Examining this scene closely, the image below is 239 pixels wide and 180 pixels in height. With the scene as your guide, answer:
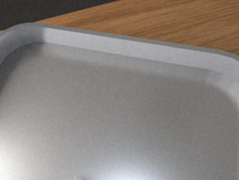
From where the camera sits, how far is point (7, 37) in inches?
8.53

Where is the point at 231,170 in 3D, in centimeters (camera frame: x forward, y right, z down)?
(16.5, 7.5, 5.4)

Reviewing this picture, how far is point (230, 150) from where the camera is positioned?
17.2 centimetres

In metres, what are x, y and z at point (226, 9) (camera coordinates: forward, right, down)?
(0.239, 0.104, -0.078)

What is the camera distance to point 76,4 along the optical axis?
1.543m

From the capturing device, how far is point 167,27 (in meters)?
0.234

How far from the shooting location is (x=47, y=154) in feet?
0.587

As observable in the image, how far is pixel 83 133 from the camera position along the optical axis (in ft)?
0.606

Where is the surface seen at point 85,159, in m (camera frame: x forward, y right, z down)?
(0.175, -0.025, 0.051)

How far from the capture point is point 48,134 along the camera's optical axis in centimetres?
18.6

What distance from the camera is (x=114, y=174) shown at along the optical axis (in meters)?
0.169

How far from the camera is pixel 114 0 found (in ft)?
5.027
